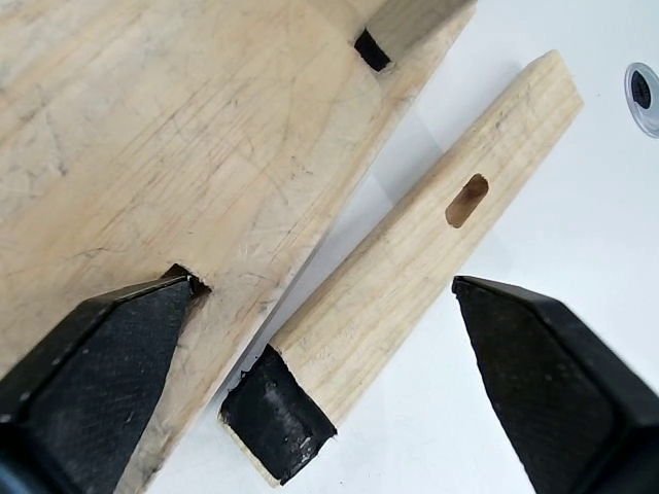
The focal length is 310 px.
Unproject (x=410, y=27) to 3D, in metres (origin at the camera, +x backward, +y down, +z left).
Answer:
(-0.111, -0.085, -0.030)

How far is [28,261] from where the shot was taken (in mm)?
90

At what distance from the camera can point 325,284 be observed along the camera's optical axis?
11.6cm

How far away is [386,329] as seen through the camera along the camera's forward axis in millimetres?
118

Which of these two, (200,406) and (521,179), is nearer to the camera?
(200,406)

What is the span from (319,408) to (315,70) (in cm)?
12.1

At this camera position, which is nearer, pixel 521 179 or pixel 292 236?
pixel 292 236

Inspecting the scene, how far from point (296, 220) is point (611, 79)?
26.5 cm

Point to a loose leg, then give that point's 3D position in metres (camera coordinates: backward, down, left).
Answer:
[432, 248], at (-0.129, -0.008, -0.044)

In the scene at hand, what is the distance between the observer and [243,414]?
10.1 centimetres

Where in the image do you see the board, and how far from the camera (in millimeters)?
[135,124], 100 millimeters

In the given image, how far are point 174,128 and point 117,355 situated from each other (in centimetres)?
7.4

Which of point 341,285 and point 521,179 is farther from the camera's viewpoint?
point 521,179

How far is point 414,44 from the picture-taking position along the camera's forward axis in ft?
0.378

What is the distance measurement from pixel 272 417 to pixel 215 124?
10.0 cm

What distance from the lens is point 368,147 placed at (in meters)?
0.120

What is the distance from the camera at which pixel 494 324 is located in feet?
0.261

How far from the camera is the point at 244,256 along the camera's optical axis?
10.5cm

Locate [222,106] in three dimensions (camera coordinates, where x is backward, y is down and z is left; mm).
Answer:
(-107, -55, 35)
